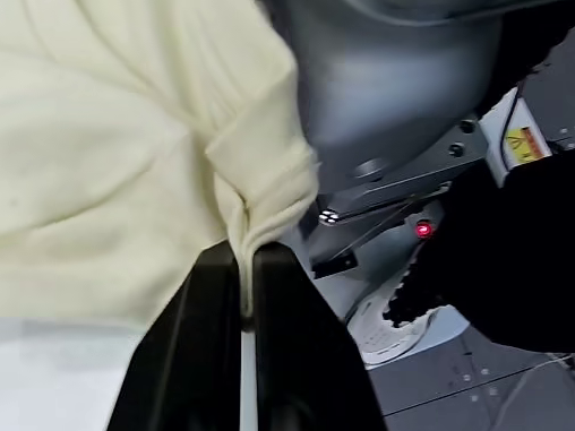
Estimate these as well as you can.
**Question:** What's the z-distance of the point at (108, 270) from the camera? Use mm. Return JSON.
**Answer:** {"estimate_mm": 99}

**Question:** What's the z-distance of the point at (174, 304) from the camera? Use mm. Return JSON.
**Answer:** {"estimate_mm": 64}

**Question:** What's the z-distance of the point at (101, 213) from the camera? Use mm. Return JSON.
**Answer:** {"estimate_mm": 99}

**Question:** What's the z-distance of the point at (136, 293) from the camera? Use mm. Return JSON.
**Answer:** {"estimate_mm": 100}

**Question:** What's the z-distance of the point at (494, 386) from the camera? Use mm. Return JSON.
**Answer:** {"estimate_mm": 790}

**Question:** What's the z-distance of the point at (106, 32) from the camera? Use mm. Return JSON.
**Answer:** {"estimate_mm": 107}

